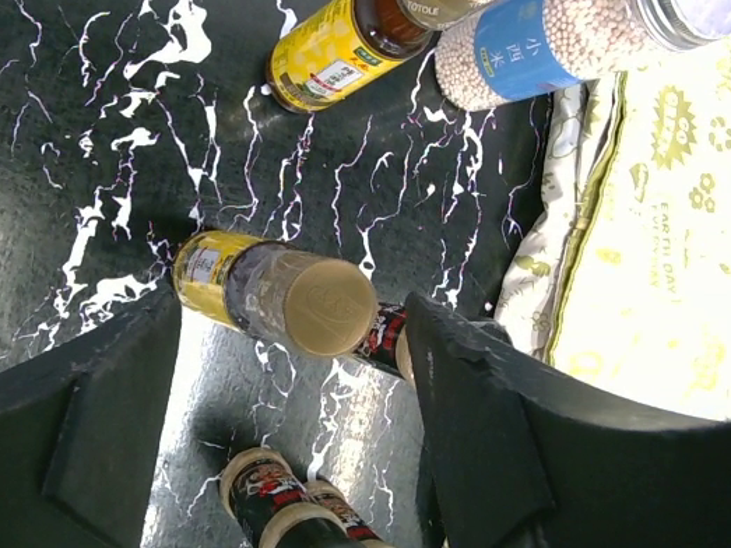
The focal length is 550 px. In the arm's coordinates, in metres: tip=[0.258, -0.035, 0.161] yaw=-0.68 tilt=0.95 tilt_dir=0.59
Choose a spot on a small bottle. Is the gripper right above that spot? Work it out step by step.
Small bottle: pixel (378, 25)
Where the gripper would land: (294, 304)
Error right in the image ≈ 0.048 m
Error up in the image ≈ 0.102 m
Image right, in the arm's axes = (cos(yaw), sin(yaw)) = (cos(-0.68), sin(-0.68)) = (0.778, -0.629)
Image up, in the arm's axes = (-sin(yaw), cos(yaw)) = (0.629, 0.778)
Move = error right × image right + error up × image up = 0.048 × (0.778, -0.629) + 0.102 × (0.629, 0.778) = (0.102, 0.049) m
Target = tip + move = (0.258, -0.035) + (0.102, 0.049) = (0.360, 0.014) m
Distance to move = √(0.102² + 0.049²) = 0.113 m
Lined up (within 0.02 m)? 0.113 ≥ 0.02, so no
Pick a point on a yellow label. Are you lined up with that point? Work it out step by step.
Yellow label: pixel (322, 60)
Where the gripper would land: (294, 304)
Error right in the image ≈ 0.043 m
Error up in the image ≈ 0.101 m
Image right, in the arm's axes = (cos(yaw), sin(yaw)) = (cos(-0.68), sin(-0.68)) = (0.778, -0.629)
Image up, in the arm's axes = (-sin(yaw), cos(yaw)) = (0.629, 0.778)
Move = error right × image right + error up × image up = 0.043 × (0.778, -0.629) + 0.101 × (0.629, 0.778) = (0.097, 0.052) m
Target = tip + move = (0.258, -0.035) + (0.097, 0.052) = (0.355, 0.017) m
Distance to move = √(0.097² + 0.052²) = 0.110 m
Lined up (within 0.02 m)? 0.110 ≥ 0.02, so no
